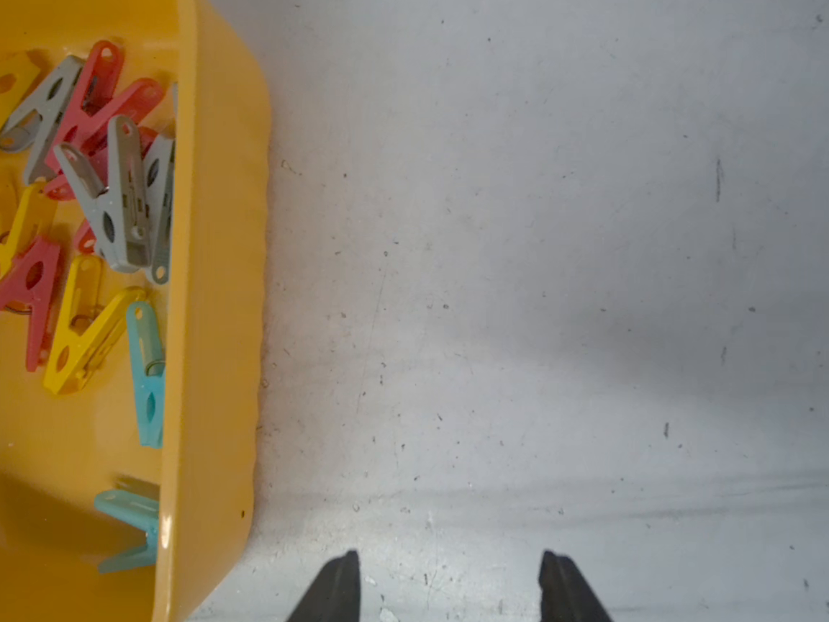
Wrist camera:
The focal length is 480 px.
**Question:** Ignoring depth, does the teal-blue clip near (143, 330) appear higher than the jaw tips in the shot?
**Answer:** yes

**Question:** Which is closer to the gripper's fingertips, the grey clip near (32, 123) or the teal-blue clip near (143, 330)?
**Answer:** the teal-blue clip

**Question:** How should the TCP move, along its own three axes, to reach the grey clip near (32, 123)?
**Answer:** left 18.7 cm / up 6.1 cm / forward 16.1 cm

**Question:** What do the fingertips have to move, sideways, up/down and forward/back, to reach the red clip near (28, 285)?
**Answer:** left 18.6 cm / up 0.2 cm / forward 12.8 cm

